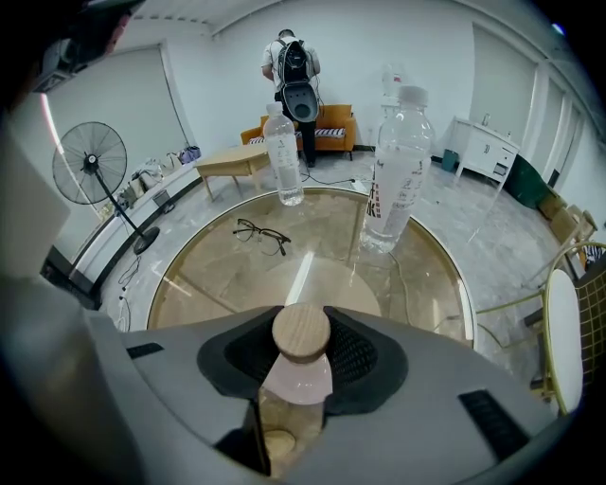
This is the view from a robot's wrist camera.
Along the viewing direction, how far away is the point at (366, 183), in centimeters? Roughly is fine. 130cm.
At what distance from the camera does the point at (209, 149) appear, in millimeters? 2076mm.
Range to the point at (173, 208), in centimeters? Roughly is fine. 163cm.
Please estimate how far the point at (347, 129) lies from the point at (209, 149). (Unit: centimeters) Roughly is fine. 231cm.
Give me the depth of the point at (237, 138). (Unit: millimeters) 2482mm.
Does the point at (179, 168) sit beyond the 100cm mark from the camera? Yes.
